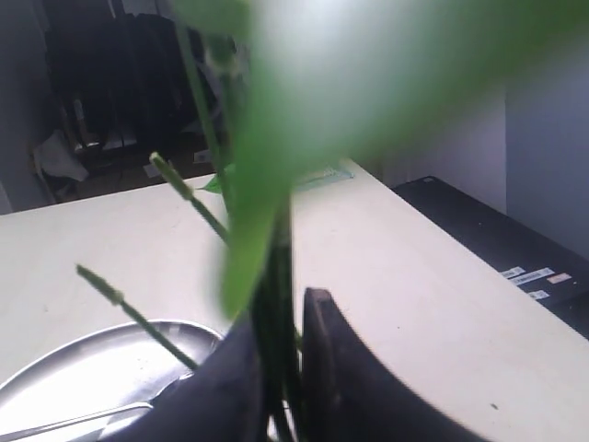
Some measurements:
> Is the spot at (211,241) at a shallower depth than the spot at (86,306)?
nope
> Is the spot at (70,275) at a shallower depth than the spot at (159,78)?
yep
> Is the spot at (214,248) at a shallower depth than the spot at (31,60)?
yep
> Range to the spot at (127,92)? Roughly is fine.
201 cm
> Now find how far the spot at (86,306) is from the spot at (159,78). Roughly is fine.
174 cm
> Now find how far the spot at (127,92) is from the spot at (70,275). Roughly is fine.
165 cm
